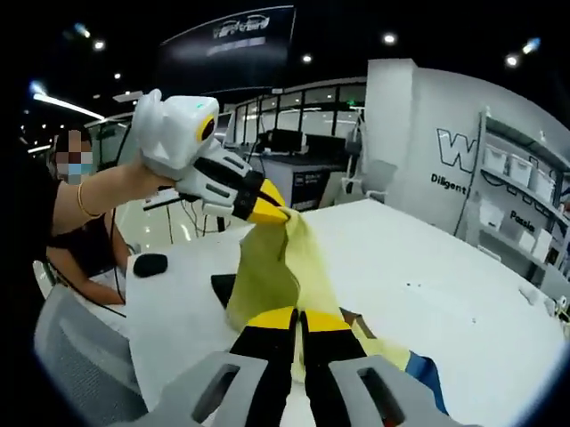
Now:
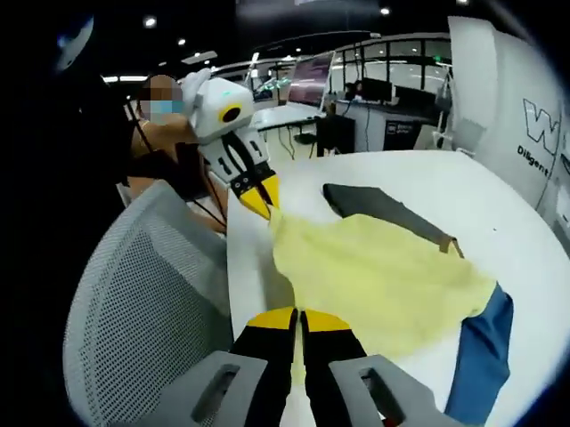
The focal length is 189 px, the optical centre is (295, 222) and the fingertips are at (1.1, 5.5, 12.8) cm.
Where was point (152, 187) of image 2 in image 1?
[53, 294]
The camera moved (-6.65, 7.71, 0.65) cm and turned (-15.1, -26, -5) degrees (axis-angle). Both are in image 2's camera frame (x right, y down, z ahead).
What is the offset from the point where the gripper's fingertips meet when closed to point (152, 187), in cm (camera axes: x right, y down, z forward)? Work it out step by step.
Match in image 1: (53, 294)
Lens distortion: too large to triangulate
Depth by eye ≈ 20.2 cm
Right of the camera ≈ -19.6 cm
Down from the camera ≈ -4.9 cm
Offset = (right, down, depth) − fingertips = (-19.6, -4.9, 20.2) − (1.1, 5.5, 12.8) = (-20.7, -10.4, 7.4) cm
Is that point where the fingertips would close? no
